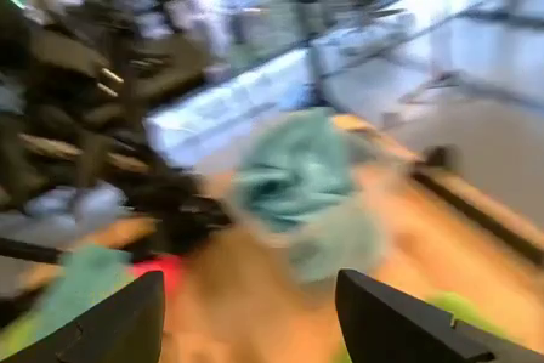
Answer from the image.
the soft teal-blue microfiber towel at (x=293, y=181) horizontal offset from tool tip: right by 8.1 centimeters
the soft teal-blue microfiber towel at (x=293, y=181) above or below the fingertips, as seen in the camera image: above
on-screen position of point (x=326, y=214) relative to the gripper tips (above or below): above
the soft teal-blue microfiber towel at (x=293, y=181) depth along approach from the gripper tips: 37.9 centimeters
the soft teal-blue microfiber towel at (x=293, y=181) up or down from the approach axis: down
